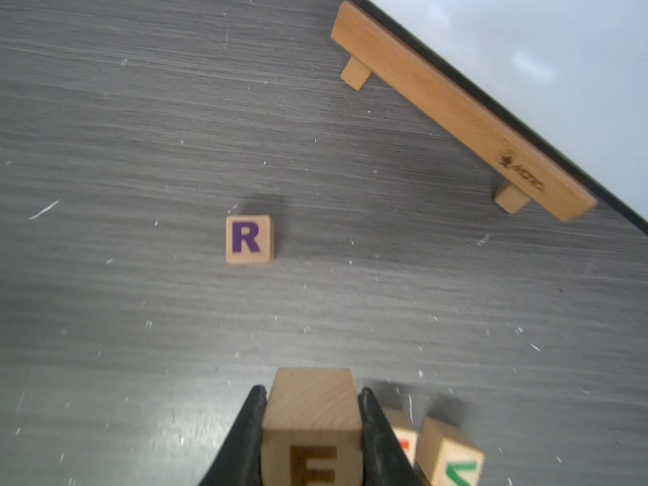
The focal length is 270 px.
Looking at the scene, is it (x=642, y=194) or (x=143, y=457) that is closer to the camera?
(x=642, y=194)

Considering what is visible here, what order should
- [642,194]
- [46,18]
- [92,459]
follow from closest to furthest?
[642,194], [92,459], [46,18]

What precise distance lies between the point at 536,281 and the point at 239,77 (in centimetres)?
27.8

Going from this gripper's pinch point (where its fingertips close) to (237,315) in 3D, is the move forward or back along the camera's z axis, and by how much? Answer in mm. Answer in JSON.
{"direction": "forward", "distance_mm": 109}

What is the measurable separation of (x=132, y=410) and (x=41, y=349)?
0.257ft

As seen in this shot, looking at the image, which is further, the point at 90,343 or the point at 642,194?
the point at 90,343

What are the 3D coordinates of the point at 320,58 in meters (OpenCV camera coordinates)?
(-0.003, -0.137, 0.219)

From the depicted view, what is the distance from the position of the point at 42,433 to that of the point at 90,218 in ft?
0.481

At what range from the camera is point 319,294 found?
20.6 centimetres

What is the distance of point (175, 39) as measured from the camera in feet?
0.710

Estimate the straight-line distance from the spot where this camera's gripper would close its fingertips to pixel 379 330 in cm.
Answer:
11.8

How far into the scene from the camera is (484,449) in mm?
202

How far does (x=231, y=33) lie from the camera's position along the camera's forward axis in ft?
0.715

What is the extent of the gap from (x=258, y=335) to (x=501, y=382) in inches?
7.37

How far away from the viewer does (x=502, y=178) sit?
21.7 cm

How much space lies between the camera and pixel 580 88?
13.8 cm

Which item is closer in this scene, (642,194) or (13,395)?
(642,194)

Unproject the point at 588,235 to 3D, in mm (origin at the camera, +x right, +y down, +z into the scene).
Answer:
(212, -6, 216)

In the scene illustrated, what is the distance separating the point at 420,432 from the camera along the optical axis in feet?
0.662

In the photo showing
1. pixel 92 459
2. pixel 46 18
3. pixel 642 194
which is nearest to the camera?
pixel 642 194

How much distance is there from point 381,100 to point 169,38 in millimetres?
174

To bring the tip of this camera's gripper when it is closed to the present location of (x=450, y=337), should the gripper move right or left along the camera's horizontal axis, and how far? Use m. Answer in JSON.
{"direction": "right", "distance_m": 0.095}

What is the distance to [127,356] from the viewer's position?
0.653 ft

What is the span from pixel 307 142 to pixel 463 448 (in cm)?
22.7

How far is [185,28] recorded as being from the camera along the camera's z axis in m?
0.217

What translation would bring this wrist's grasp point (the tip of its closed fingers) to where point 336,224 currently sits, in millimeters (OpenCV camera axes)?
(8, -64, 115)

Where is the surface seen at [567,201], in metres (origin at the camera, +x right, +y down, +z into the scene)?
(0.149, -0.024, 0.166)
